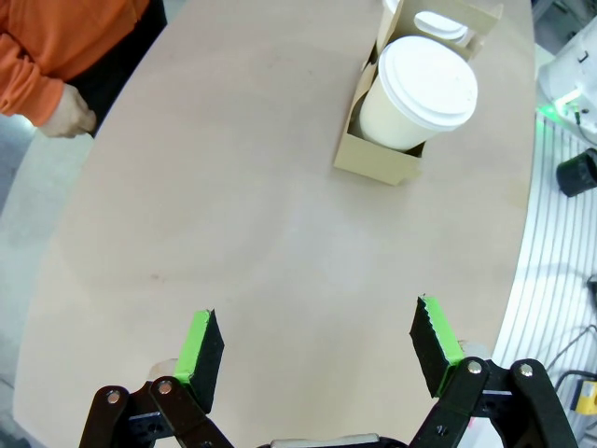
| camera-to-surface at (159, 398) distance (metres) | 0.088 |
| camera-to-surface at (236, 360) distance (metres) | 0.364 |
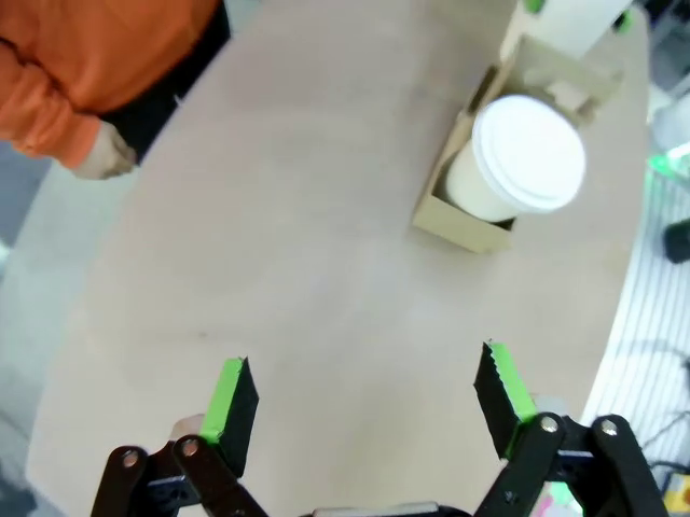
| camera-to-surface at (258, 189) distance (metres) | 0.423 |
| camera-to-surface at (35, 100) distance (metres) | 0.317 |
